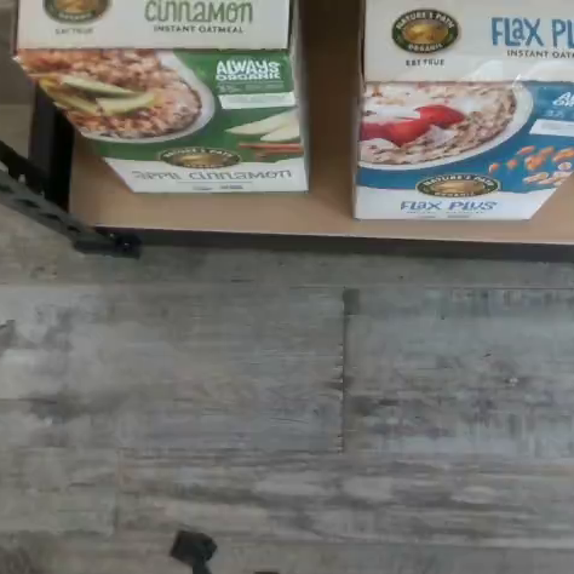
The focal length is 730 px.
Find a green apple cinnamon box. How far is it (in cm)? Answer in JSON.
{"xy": [181, 90], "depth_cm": 35.4}
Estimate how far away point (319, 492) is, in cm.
58.0
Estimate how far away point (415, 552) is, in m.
0.574
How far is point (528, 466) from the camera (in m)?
0.579
